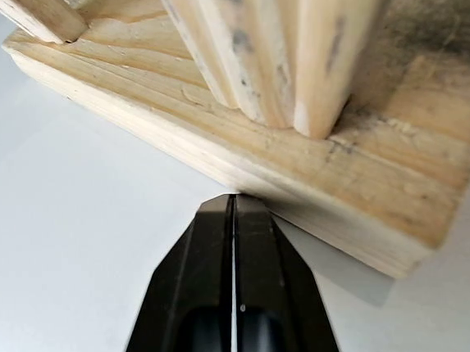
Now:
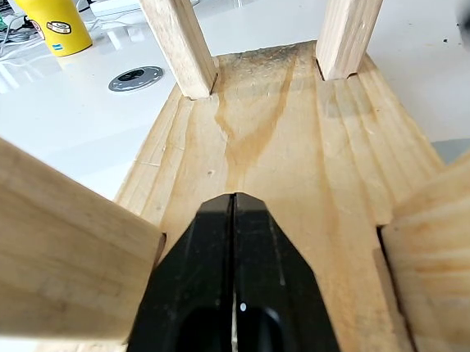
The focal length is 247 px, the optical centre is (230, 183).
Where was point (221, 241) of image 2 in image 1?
on the gripper
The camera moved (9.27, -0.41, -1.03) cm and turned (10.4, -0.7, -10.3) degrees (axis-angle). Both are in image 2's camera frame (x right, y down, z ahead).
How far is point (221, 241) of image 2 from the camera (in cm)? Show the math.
Match in image 1: it moves with the camera, so can't triangulate
Depth ≈ 6.6 cm
